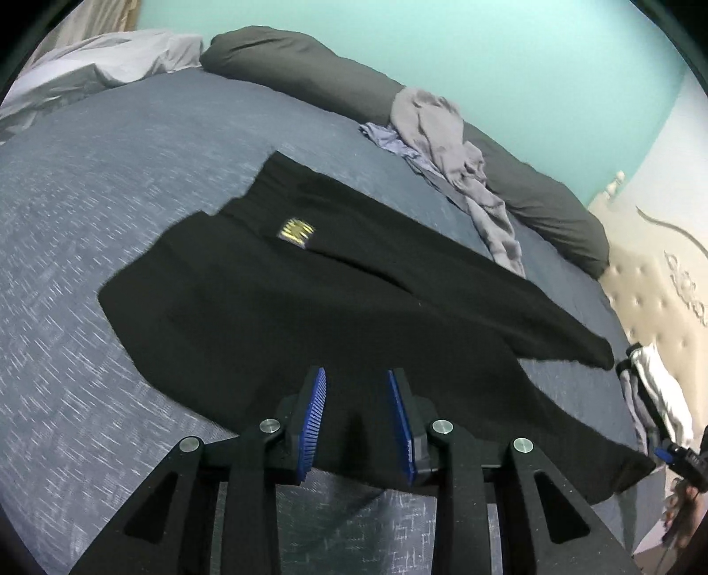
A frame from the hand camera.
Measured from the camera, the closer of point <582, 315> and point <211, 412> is point <211, 412>.
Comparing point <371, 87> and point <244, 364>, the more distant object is point <371, 87>.
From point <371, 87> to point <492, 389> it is 32.8 in.
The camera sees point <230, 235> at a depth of 7.5 in.
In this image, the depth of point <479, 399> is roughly 8.2 in.
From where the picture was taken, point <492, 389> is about 8.4 in away.
